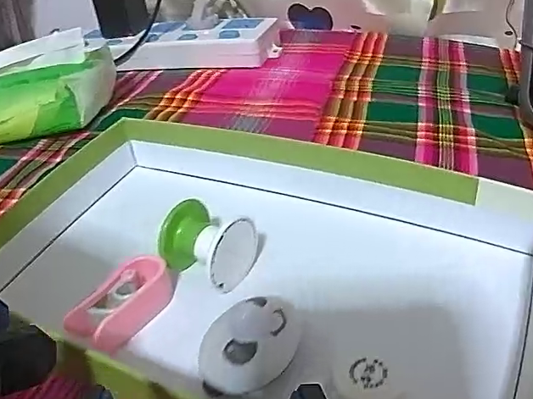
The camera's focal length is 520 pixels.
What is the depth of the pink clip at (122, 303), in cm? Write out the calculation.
True size ≈ 2.5 cm
Opposite edges: (103, 283), (143, 326)
Size in pixels = √((143 - 103)² + (326 - 283)²) = 59 px
Distance = focal length × true size / size in pixels = 520 × 2.5 / 59 = 22.0 cm
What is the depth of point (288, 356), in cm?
17.4
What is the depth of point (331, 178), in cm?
24.7
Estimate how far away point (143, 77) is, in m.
0.454
